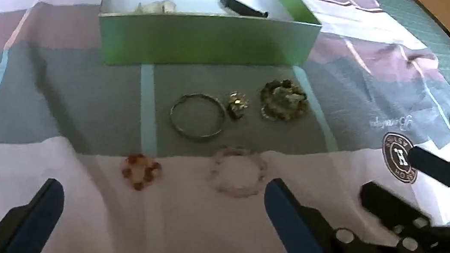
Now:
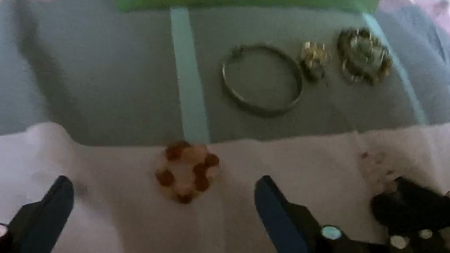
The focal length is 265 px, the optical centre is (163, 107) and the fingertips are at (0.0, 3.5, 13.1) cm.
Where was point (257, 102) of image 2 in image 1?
[191, 132]
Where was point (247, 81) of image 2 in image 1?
[187, 118]
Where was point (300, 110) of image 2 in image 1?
[221, 138]
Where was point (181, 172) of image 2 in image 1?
[137, 171]
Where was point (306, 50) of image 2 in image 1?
[232, 98]
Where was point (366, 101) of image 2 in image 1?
[278, 133]
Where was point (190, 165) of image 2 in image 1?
[142, 167]
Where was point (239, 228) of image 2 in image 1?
[171, 207]
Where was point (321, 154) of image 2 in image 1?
[232, 167]
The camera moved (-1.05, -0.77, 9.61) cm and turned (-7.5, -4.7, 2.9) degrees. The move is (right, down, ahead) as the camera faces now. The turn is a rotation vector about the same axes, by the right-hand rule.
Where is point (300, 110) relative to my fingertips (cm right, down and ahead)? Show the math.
Match in image 1: (221, 138)
Lens distortion: too large to triangulate
Depth ≈ 15.6 cm
Right of the camera ≈ 9.0 cm
Down from the camera ≈ 0.2 cm
From the fingertips = (right, down, depth) − fingertips = (9.0, 0.2, 15.6) − (0.0, 3.5, 13.1) = (9.0, -3.3, 2.5) cm
Would closing now pinch that exact spot? no
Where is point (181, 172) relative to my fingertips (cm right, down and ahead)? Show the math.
Match in image 1: (137, 171)
Lens distortion: small
Corrected for the turn = (137, 171) rotated by (7.5, 4.7, -2.9) degrees = (161, 136)
Disparity in y = 136 − 172 = -36 px
Pixels from centre = 136 − 107 = 29 px
Depth = (focal length × move down − pixels from centre × move ahead) ÷ disparity = (265 × (-0.77) − 29 × 9.61) ÷ (-36) = (-204.05 − 278.69) ÷ (-36) = -482.74 ÷ (-36) = 13.4 cm
Right of the camera = (x − centre x) × depth ÷ focal length = (181 − 163) × 13.4 ÷ 265 = 0.9 cm
Down from the camera = (y − centre y) × depth ÷ focal length = (172 − 107) × 13.4 ÷ 265 = 3.3 cm
From the fingertips = (right, down, depth) − fingertips = (0.9, 3.3, 13.4) − (0.0, 3.5, 13.1) = (0.9, -0.2, 0.3) cm
Would closing now pinch that exact spot? yes
